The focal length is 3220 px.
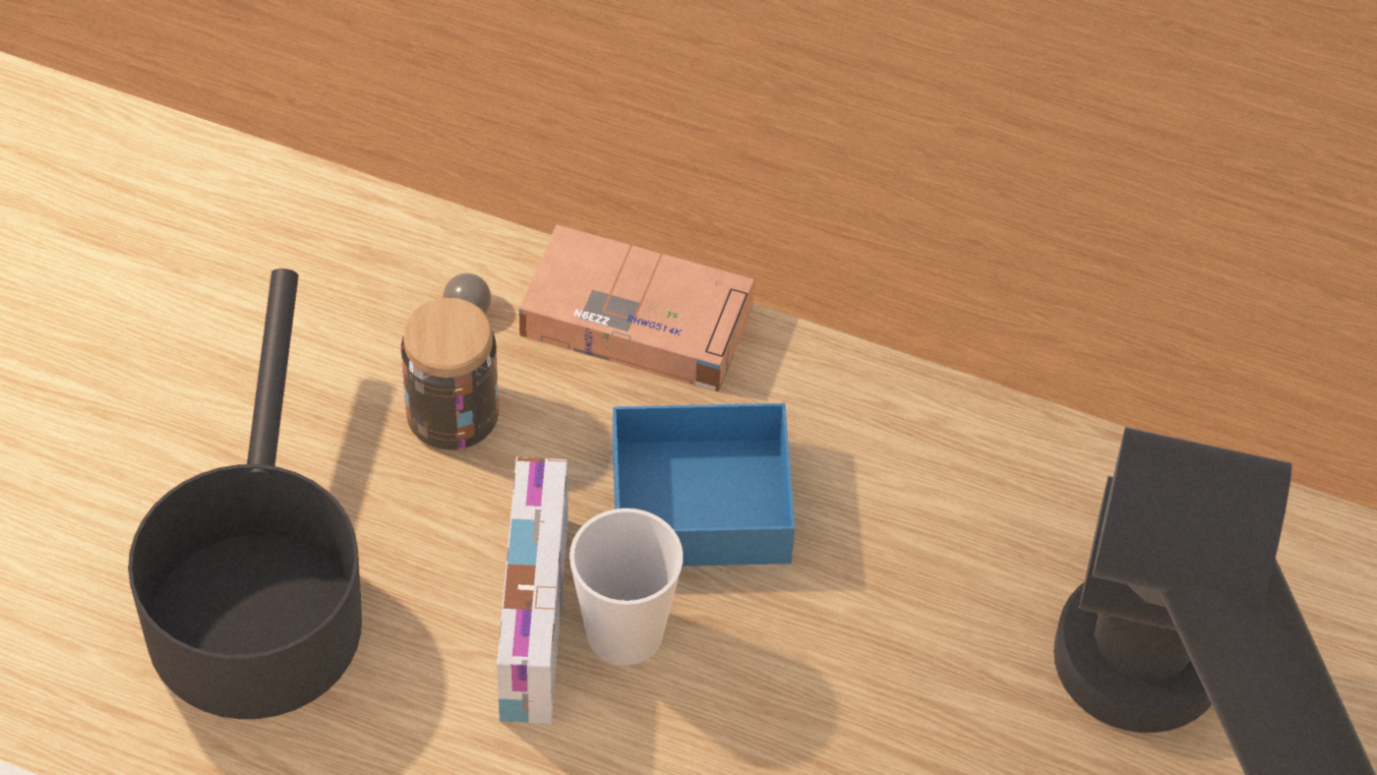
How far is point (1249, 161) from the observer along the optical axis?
3638 mm

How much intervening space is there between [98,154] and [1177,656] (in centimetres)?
100.5

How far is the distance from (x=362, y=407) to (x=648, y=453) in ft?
0.767

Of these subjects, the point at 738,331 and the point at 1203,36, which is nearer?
the point at 738,331

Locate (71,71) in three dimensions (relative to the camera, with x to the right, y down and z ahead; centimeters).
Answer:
(-70.2, -36.0, 366.8)

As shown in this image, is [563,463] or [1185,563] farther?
[563,463]

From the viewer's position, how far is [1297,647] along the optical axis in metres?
2.076

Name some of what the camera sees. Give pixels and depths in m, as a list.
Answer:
- cup (626, 572): 2.459 m
- jar (449, 374): 2.478 m

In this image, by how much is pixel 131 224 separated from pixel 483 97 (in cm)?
102.2

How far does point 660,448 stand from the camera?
8.422 ft

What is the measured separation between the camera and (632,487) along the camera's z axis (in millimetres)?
2545

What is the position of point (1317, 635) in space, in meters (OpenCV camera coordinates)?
(0.485, 0.192, 2.487)

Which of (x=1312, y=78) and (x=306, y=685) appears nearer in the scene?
(x=306, y=685)

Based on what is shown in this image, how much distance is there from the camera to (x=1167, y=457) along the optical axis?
2.062 meters

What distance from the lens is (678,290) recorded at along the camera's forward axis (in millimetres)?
2613

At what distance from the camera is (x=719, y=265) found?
139.14 inches

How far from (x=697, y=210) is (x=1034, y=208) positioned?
37.5 cm

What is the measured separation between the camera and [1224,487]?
2050 millimetres
